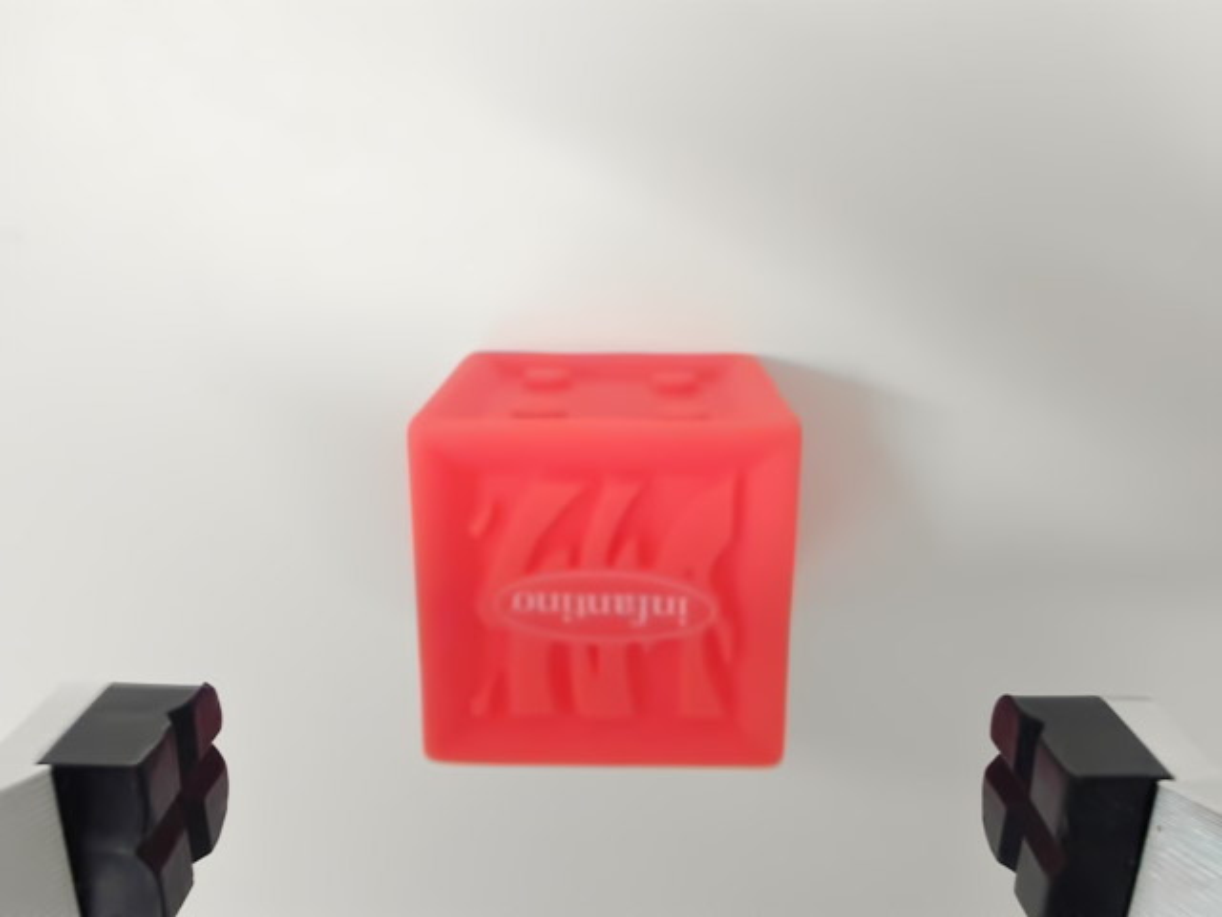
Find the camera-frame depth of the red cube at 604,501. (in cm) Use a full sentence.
The range from the camera to the red cube at 604,501 is 13 cm.
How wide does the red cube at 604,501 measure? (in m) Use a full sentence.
The breadth of the red cube at 604,501 is about 0.05 m.
